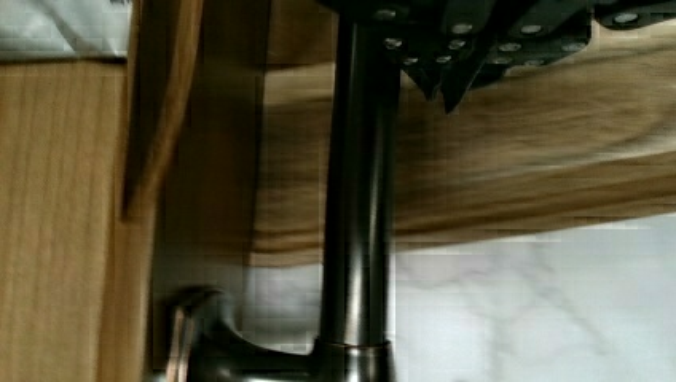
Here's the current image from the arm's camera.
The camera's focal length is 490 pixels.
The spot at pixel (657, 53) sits 9 in from the camera.
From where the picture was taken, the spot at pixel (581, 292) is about 9 in away.
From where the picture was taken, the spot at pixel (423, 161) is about 9 in away.
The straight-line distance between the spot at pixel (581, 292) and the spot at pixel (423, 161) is 4 in.
